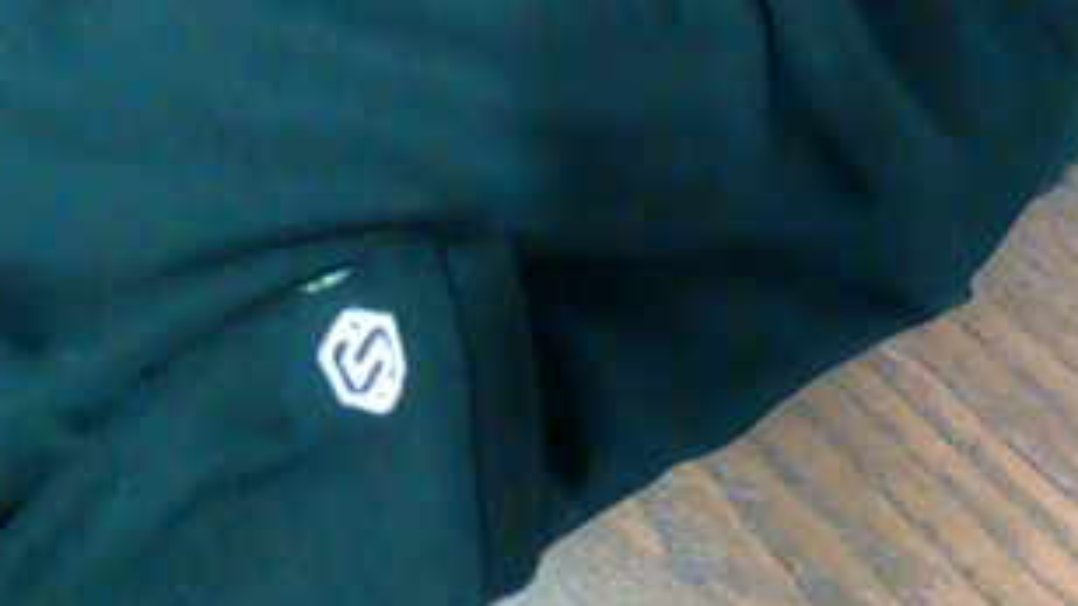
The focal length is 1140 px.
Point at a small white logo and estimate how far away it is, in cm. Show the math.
Location: (362, 352)
Endpoints: (362, 310), (362, 408)
Apparent span = 408 − 310 = 98 px
Actual span ≈ 1.8 cm
Depth = focal length × actual span / apparent span = 1140 × 1.8 / 98 = 20.9 cm
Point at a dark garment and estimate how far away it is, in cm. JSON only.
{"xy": [75, 103], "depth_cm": 23.2}
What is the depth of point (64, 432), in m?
0.220
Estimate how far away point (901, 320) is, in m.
0.251
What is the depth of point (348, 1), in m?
0.240
